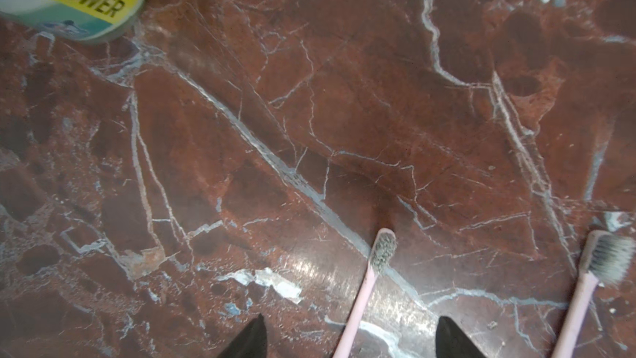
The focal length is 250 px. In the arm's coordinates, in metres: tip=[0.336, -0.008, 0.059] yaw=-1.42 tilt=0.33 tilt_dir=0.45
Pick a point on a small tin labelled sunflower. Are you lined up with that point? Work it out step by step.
Small tin labelled sunflower: pixel (72, 3)
Where the gripper would land: (358, 269)
Error right in the image ≈ -0.129 m
Error up in the image ≈ 0.127 m
Image right, in the arm's axes = (cos(yaw), sin(yaw)) = (cos(-1.42), sin(-1.42)) = (0.150, -0.989)
Image up, in the arm's axes = (-sin(yaw), cos(yaw)) = (0.989, 0.150)
Move = error right * image right + error up * image up = -0.129 * (0.150, -0.989) + 0.127 * (0.989, 0.150) = (0.106, 0.147) m
New position = tip + move = (0.336, -0.008) + (0.106, 0.147) = (0.442, 0.139) m
Length of the move = sqrt(0.106^2 + 0.147^2) = 0.181 m
Lined up (within 0.02 m)? 0.181 >= 0.02, so no
